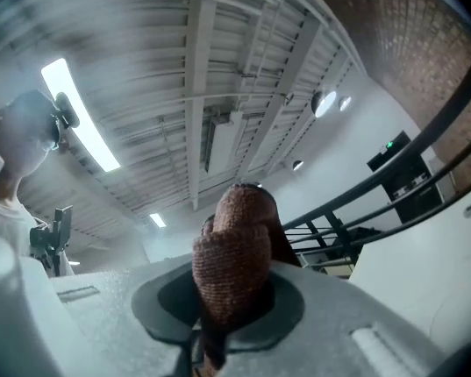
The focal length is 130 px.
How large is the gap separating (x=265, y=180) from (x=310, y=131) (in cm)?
290.1

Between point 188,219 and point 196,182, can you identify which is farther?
point 188,219

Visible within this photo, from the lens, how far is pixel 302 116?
12.509 feet

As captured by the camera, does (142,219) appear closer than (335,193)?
Yes

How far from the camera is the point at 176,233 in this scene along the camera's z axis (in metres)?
4.151

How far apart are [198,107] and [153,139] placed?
907mm

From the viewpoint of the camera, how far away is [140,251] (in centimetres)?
350.9

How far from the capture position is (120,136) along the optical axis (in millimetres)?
1368

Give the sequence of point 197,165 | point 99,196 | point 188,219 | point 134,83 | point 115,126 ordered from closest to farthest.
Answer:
point 134,83, point 115,126, point 99,196, point 197,165, point 188,219

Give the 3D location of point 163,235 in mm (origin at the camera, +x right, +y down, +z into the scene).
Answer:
(-2384, 1596, 3949)

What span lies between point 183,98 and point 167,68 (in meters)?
0.483

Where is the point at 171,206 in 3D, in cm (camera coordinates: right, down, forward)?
(-211.0, 60.7, 408.0)

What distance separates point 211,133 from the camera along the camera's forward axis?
218.3 centimetres

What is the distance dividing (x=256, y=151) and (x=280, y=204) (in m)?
2.911

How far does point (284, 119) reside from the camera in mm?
3554

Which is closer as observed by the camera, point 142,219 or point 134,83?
point 134,83

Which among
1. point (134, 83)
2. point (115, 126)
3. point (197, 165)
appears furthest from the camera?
point (197, 165)

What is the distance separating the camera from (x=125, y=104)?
1.102 metres

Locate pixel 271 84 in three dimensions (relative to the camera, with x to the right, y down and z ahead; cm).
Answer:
(74.1, -200.9, 218.1)

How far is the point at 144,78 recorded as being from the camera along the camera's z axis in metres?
1.016

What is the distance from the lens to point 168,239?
3938 mm

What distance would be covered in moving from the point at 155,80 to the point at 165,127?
72.8 cm

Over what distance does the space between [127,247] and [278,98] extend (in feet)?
19.583
